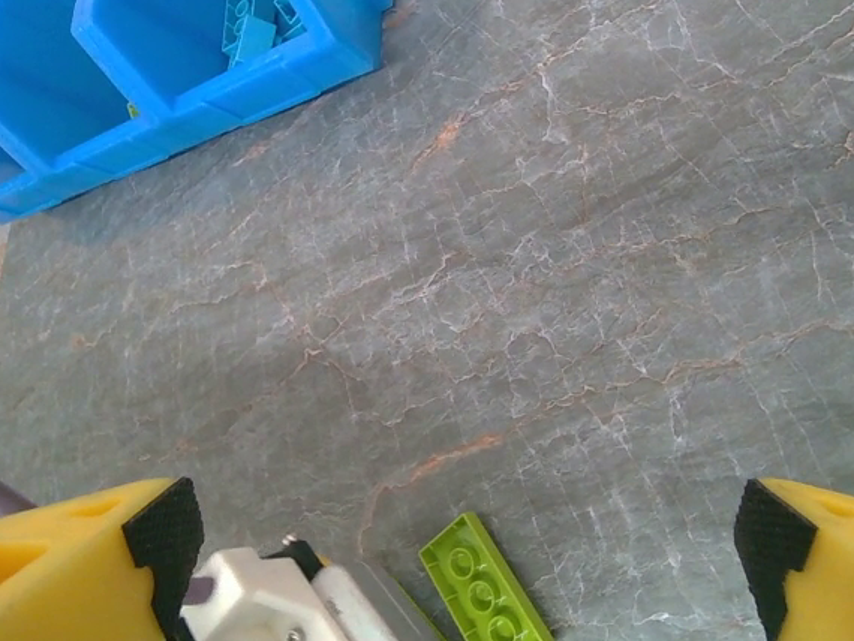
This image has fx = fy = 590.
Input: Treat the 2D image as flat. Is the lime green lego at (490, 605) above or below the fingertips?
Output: below
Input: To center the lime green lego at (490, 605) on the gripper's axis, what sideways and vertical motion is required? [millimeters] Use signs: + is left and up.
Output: [-11, -158]
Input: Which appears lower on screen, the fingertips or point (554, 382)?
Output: the fingertips
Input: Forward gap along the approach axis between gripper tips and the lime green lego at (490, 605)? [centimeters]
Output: 9.4
